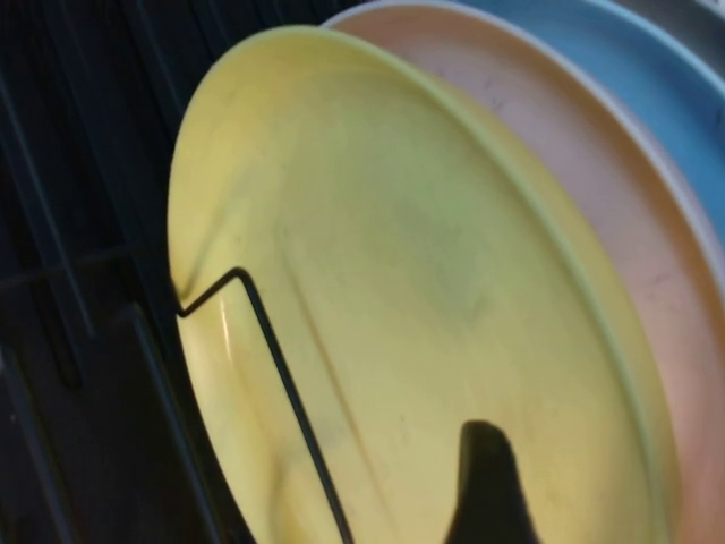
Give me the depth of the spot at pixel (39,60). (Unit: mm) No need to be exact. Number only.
277
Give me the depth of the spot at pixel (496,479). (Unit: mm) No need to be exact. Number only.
93
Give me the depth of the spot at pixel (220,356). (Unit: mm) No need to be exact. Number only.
256
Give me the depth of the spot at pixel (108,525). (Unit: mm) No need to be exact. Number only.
248
